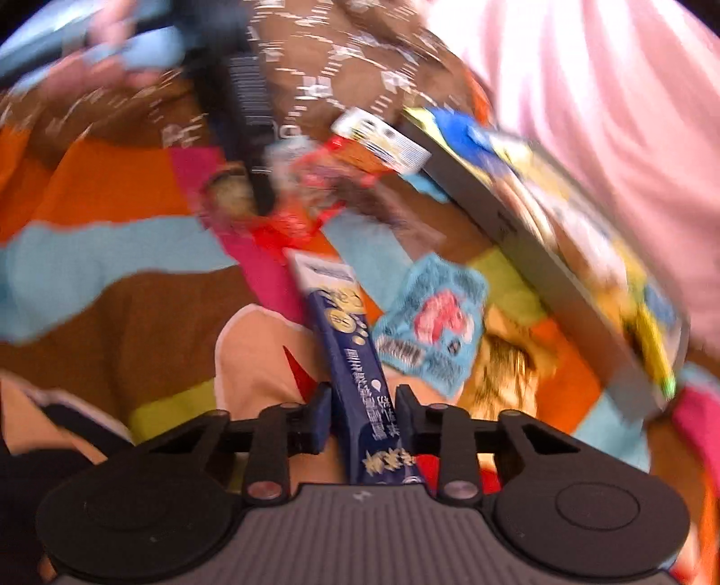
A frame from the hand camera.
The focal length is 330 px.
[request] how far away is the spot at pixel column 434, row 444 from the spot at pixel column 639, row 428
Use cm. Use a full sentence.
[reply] The spot at pixel column 639, row 428 and the spot at pixel column 434, row 444 sit about 22.1 centimeters from each other.
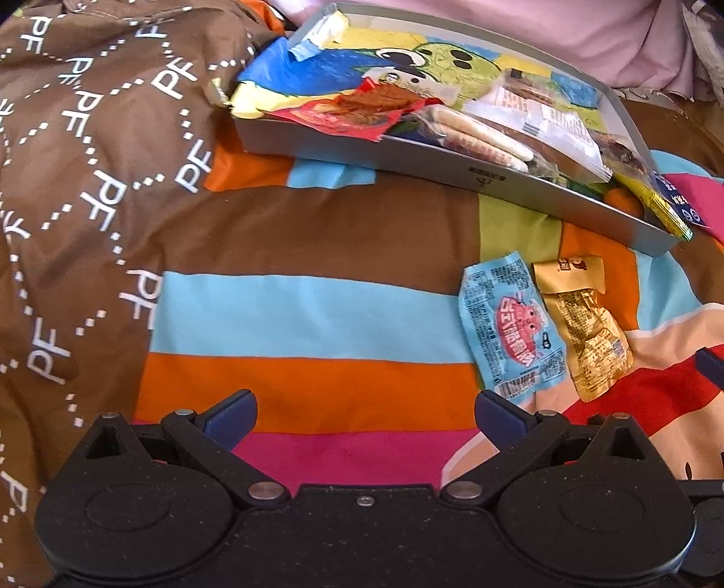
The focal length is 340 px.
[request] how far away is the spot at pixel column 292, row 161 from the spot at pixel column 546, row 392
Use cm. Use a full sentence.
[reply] The spot at pixel column 546, row 392 and the spot at pixel column 292, row 161 sit about 23.4 centimeters from each other.
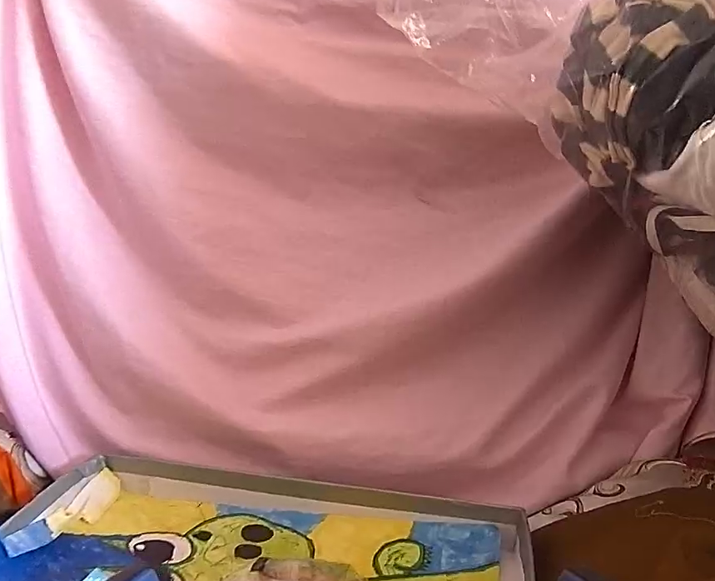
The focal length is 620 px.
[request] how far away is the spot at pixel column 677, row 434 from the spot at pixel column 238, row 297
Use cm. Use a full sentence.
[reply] The spot at pixel column 238, row 297 and the spot at pixel column 677, row 434 sit about 38.4 centimeters from each other.
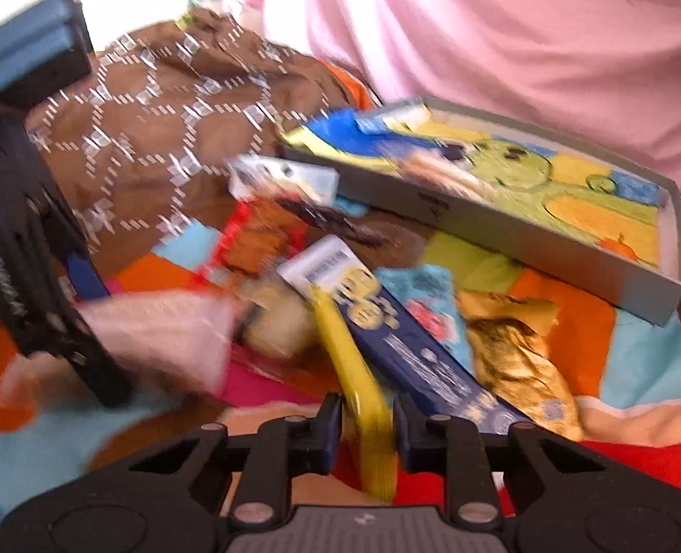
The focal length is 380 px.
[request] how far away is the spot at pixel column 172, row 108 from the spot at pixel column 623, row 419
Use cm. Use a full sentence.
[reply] The spot at pixel column 623, row 419 and the spot at pixel column 172, row 108 sit about 46.2 centimeters from each other.
